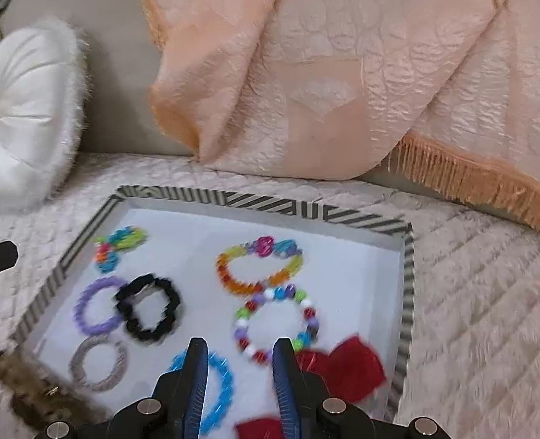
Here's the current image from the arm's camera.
Given the spot at column 267, row 120 and the spot at column 54, row 307, return the one closer to the camera. -> Should be the spot at column 54, row 307.
depth of the spot at column 430, row 141 -> Its depth is about 10.5 inches.
Please estimate how far the spot at column 347, row 52 lies from the spot at column 430, row 141. -> Straight line: 4.6 inches.
I'd like the distance from the camera to the spot at column 347, row 52. -> I'd say 10.4 inches.
